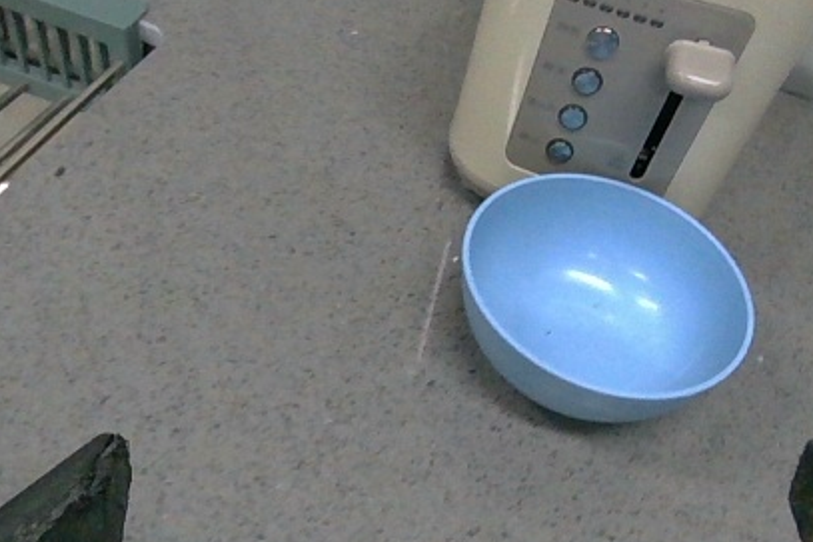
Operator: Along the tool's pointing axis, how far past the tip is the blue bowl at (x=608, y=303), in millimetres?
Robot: 289
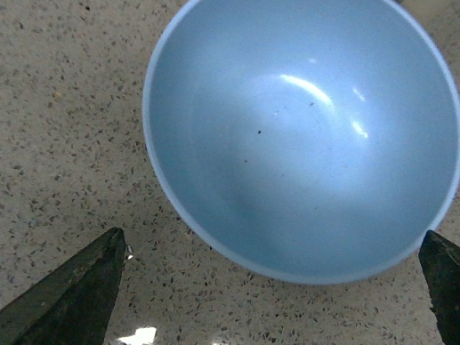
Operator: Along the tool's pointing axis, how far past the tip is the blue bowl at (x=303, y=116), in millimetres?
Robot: 113
